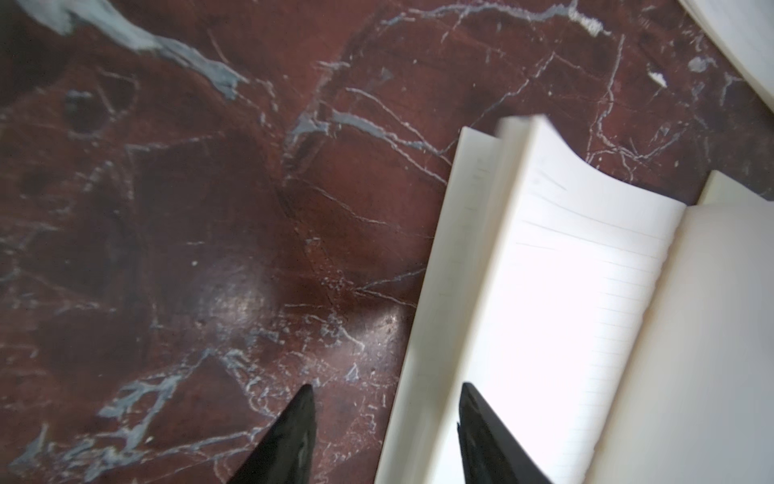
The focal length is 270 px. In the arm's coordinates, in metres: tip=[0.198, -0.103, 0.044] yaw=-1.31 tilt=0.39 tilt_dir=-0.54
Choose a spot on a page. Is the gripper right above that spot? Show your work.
Page: pixel (587, 230)
Spot straight below the gripper: (365, 340)
Error right in the image ≈ 0.118 m
Error up in the image ≈ 0.044 m
Image right, in the arm's axes = (cos(yaw), sin(yaw)) = (cos(-1.31), sin(-1.31)) = (0.258, -0.966)
Image up, in the arm's axes = (-sin(yaw), cos(yaw)) = (0.966, 0.258)
Move = error right × image right + error up × image up = 0.118 × (0.258, -0.966) + 0.044 × (0.966, 0.258) = (0.073, -0.103) m
New position = tip + move = (0.198, -0.103) + (0.073, -0.103) = (0.271, -0.206) m
Length of the move = √(0.073² + (-0.103)²) = 0.126 m
Lined up (within 0.02 m)? 0.126 ≥ 0.02, so no
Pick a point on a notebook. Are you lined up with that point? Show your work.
Notebook: pixel (552, 289)
Spot straight below the gripper: (365, 340)
Error right in the image ≈ 0.098 m
Error up in the image ≈ 0.016 m
Image right, in the arm's axes = (cos(yaw), sin(yaw)) = (cos(-1.31), sin(-1.31)) = (0.258, -0.966)
Image up, in the arm's axes = (-sin(yaw), cos(yaw)) = (0.966, 0.258)
Move = error right × image right + error up × image up = 0.098 × (0.258, -0.966) + 0.016 × (0.966, 0.258) = (0.041, -0.091) m
New position = tip + move = (0.198, -0.103) + (0.041, -0.091) = (0.239, -0.194) m
Length of the move = √(0.041² + (-0.091)²) = 0.100 m
Lined up (within 0.02 m)? 0.100 ≥ 0.02, so no
